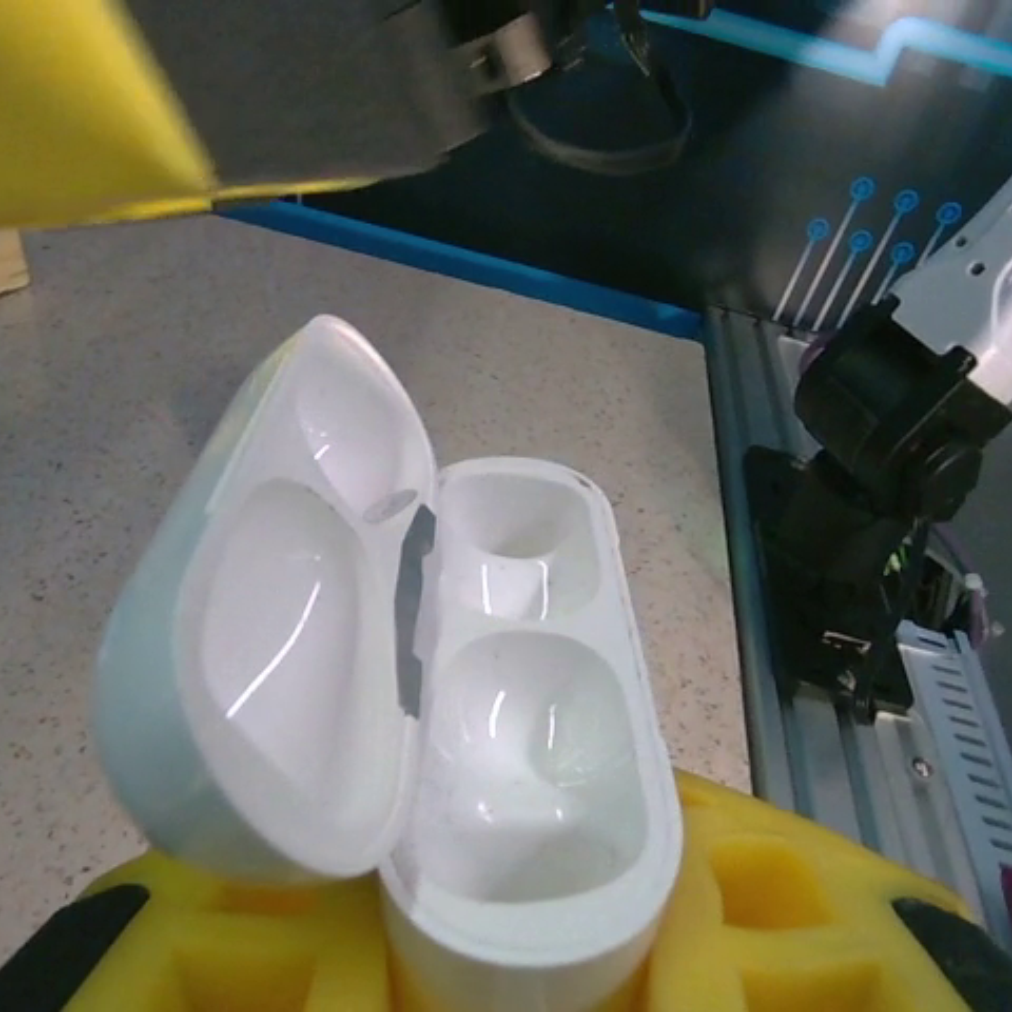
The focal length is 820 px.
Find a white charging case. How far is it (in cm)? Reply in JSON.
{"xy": [372, 663], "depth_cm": 6.4}
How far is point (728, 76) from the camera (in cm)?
60.6
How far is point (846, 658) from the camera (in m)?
0.42
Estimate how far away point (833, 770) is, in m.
0.37
